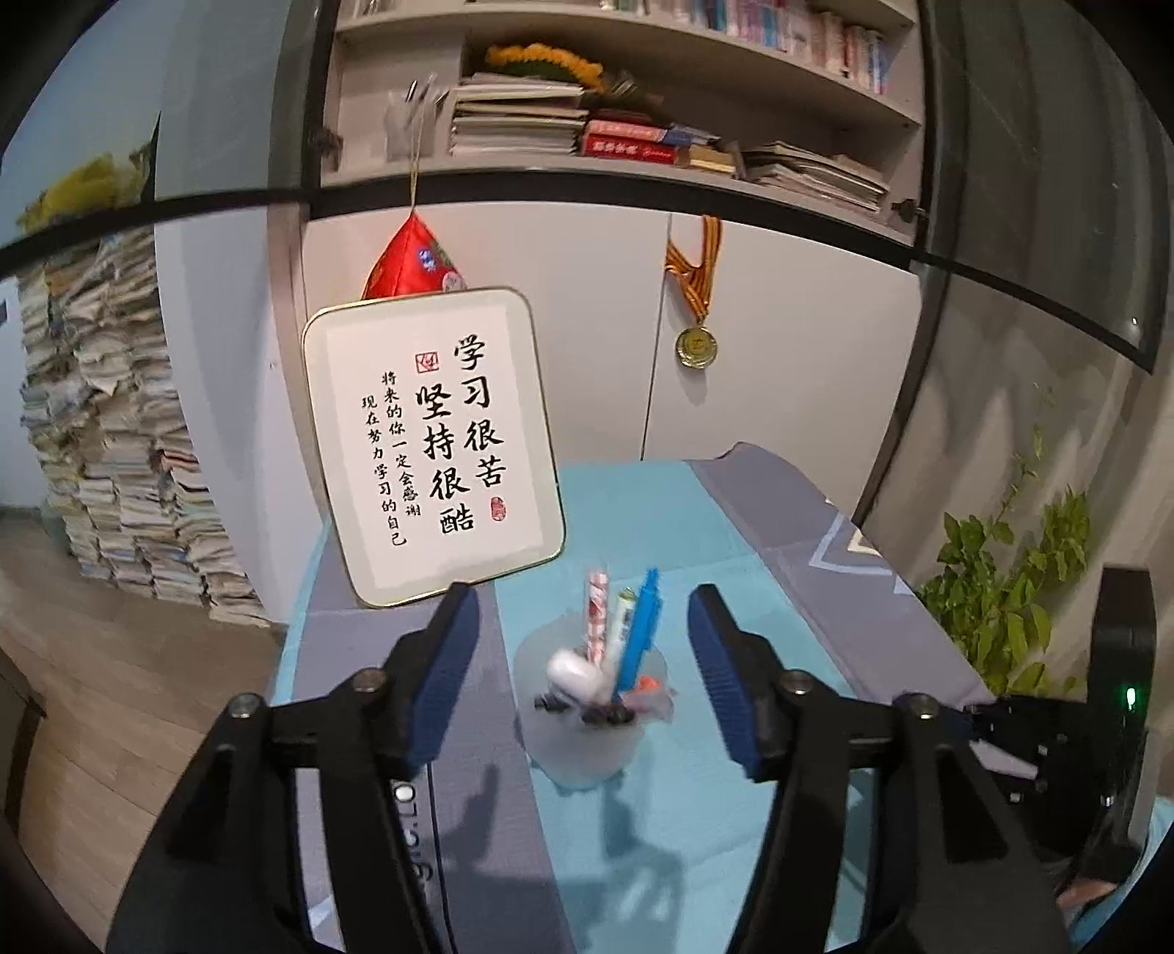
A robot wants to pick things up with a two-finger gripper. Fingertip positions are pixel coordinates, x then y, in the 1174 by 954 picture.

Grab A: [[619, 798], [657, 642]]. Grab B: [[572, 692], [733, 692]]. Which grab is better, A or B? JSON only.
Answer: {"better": "A", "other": "finger_hits_object"}

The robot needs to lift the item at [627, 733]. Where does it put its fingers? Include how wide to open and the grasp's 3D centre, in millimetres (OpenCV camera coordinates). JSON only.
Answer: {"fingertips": [[512, 687], [692, 705]], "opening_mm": 80, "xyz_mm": [6, 96, 180]}

